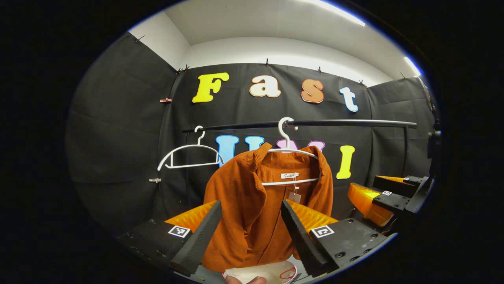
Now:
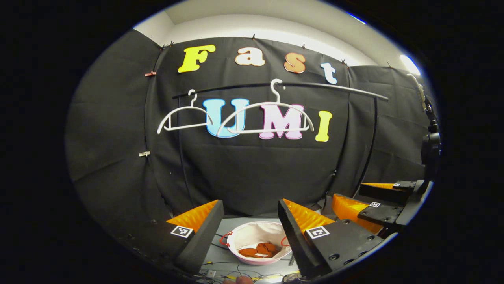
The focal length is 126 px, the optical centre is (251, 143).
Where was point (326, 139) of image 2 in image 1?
[348, 175]
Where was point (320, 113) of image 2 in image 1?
[342, 148]
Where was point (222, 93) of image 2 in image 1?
[235, 130]
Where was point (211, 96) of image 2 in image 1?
[224, 131]
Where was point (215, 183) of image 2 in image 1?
hidden
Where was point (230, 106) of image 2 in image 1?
[243, 143]
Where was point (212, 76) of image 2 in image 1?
[226, 109]
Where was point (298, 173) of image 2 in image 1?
hidden
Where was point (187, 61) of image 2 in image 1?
[201, 91]
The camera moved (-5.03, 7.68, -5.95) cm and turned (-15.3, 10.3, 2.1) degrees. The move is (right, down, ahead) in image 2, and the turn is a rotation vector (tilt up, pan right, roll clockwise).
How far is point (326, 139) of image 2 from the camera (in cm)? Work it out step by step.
In image 1: (348, 175)
Lens distortion: too large to triangulate
Depth ≈ 102.9 cm
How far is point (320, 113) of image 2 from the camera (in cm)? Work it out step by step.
In image 1: (342, 148)
Lens distortion: too large to triangulate
Depth ≈ 96.3 cm
